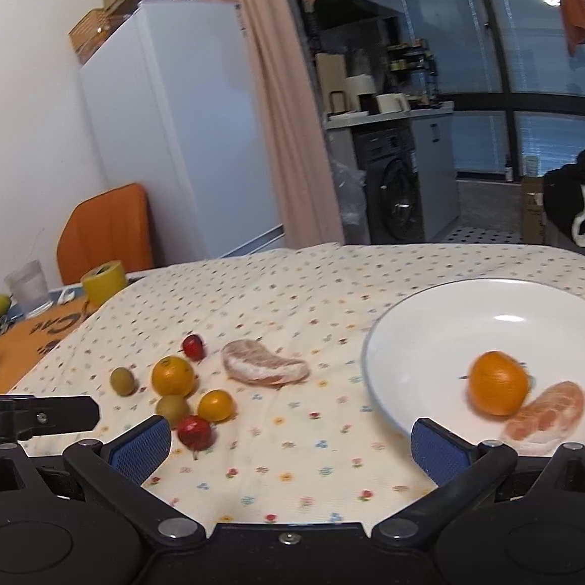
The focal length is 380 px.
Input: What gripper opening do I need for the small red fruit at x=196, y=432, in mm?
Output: It measures about 27 mm.
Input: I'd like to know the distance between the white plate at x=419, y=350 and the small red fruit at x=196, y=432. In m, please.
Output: ~0.175 m
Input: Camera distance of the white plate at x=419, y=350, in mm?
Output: 276 mm, roughly.
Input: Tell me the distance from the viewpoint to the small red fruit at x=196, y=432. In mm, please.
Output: Around 248 mm.
